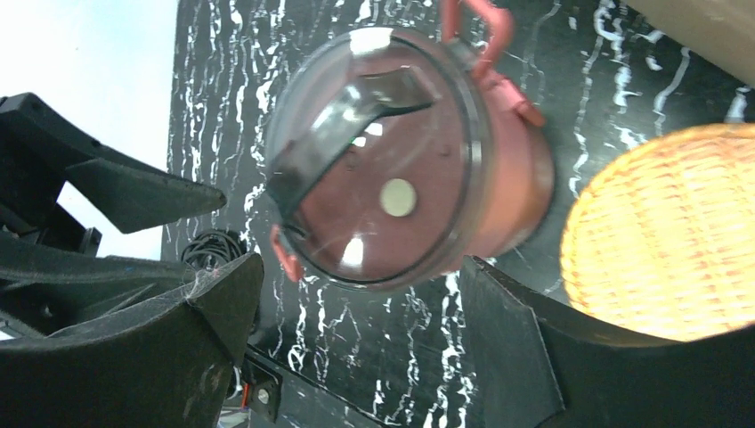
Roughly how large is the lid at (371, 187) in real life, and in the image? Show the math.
Real span ≈ 13.5 cm
Opposite edges: (361, 287), (388, 28)
Span in pixels = √((388 - 361)² + (287 - 28)²) = 260 px
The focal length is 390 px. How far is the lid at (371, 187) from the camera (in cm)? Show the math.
Depth = focal length × real span / span in pixels = 390 × 13.5 / 260 = 20.2 cm
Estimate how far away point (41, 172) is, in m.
0.218
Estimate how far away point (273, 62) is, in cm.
51.9
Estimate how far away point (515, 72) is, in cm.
33.7
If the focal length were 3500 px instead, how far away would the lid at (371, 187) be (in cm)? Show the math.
Depth = focal length × real span / span in pixels = 3500 × 13.5 / 260 = 181.7 cm
